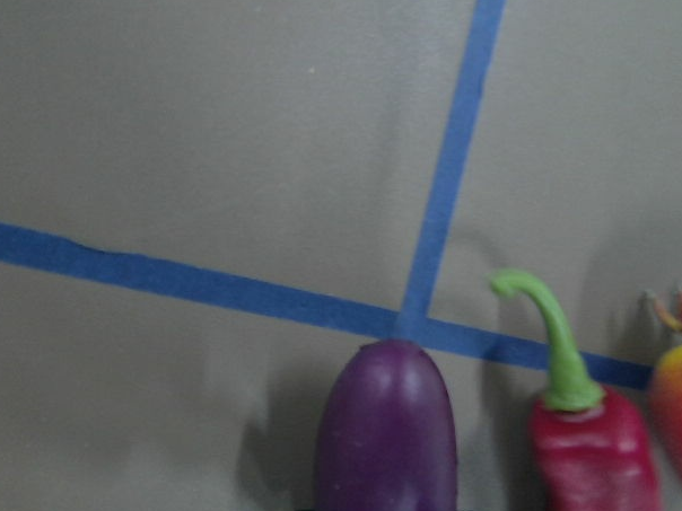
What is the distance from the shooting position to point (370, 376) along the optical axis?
0.14 meters

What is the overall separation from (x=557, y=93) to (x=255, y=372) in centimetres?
13.6

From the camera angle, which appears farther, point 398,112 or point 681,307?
point 681,307

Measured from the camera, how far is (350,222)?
0.532 ft

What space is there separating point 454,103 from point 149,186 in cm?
9.7

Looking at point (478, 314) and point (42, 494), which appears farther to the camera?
point (478, 314)

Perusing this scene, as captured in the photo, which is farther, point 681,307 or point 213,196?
point 681,307

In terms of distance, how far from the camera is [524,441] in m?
0.19

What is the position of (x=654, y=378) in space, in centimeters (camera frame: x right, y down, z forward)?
(10.2, 4.0, 16.9)

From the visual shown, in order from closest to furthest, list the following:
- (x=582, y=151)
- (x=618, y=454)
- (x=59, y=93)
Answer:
(x=59, y=93) → (x=618, y=454) → (x=582, y=151)

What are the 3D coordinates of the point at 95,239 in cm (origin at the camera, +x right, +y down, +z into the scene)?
(-6.6, -0.4, 14.2)

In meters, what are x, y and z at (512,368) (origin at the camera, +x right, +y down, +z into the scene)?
(0.060, 0.040, 0.183)

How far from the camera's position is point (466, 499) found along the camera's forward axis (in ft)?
0.60

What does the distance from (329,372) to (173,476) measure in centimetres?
5.4

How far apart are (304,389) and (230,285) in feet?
0.13

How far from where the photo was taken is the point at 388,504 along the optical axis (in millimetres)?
129

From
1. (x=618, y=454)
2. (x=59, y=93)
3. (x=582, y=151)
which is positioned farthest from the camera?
(x=582, y=151)

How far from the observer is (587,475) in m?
0.16

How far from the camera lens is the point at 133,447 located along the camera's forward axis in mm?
150

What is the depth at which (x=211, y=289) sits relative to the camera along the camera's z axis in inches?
5.99

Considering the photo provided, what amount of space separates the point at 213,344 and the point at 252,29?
9.1 centimetres

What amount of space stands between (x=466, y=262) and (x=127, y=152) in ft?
0.36

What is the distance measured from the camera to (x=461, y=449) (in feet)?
0.59
